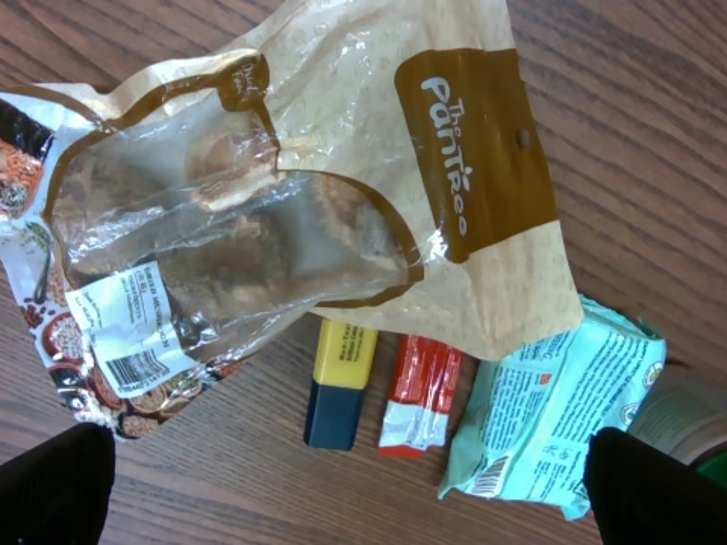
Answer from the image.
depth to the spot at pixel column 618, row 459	8 cm
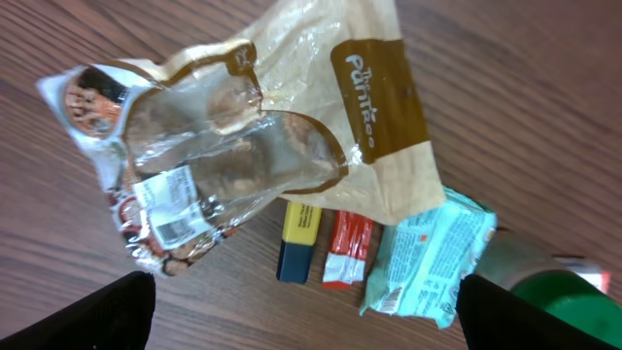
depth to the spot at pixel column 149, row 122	19 cm
